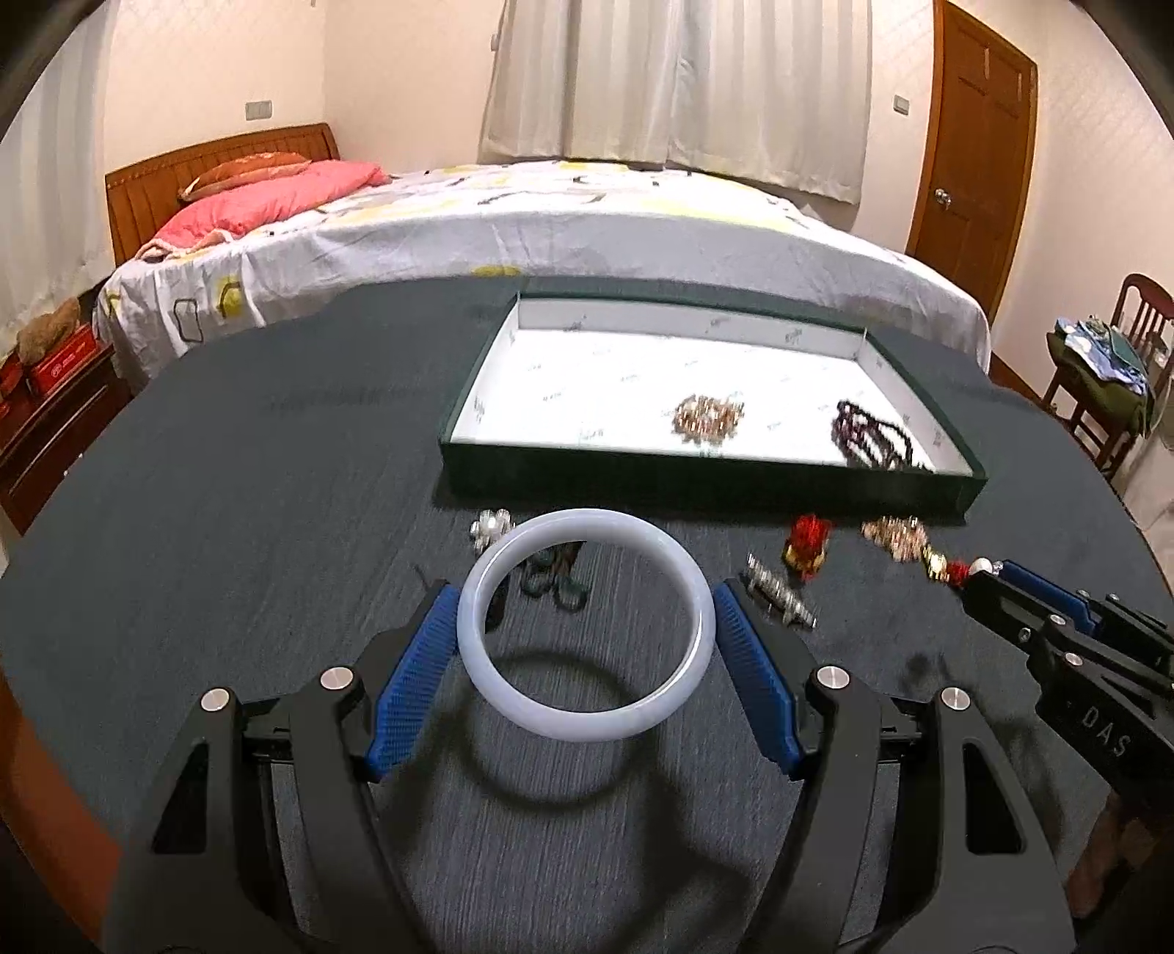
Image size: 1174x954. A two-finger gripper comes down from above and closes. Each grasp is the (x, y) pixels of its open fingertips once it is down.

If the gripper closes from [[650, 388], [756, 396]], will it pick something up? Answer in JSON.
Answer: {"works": false, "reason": "misses"}

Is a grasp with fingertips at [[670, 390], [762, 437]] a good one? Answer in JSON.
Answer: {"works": true}

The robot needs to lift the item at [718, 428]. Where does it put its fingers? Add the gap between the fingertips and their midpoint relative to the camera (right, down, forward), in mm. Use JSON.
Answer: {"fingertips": [[661, 399], [758, 436]], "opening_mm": 68, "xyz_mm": [78, -37, 284]}

